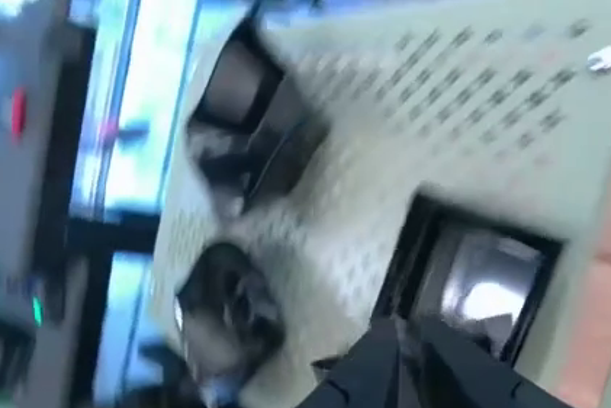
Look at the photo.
What side-to-side motion aligns the claw with the square plate at pixel (x=468, y=285), in cm?
Answer: right by 2.5 centimeters
From the tips of the fingers, how far forward along the approach axis is the square plate at pixel (x=468, y=285), in cm?
Answer: 6.2 centimeters
